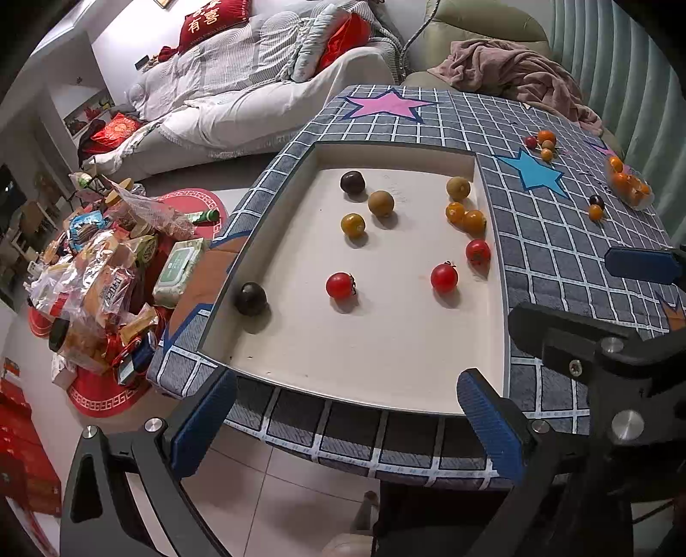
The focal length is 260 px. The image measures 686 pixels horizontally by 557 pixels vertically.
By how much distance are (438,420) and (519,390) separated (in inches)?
2.65

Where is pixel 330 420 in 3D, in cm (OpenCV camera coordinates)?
(-1.0, 8.4, 16.1)

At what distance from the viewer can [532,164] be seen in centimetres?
29.6

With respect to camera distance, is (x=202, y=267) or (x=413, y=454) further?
(x=202, y=267)

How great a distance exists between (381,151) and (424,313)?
0.215m

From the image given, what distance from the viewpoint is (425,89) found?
1.642ft

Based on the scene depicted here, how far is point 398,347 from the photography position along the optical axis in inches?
7.22

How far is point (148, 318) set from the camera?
1.288 ft

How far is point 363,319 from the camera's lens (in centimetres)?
19.8

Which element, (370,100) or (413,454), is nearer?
(413,454)

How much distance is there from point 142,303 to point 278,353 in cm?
43.6

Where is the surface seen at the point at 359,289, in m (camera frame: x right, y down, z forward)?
(0.011, -0.003, 0.212)

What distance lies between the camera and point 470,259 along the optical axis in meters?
0.205

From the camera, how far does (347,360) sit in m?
0.183

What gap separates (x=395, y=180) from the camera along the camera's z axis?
0.284 metres

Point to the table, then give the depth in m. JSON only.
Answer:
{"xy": [558, 240], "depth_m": 0.219}

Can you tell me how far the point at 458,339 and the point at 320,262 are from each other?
0.132 m

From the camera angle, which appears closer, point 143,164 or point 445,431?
point 445,431
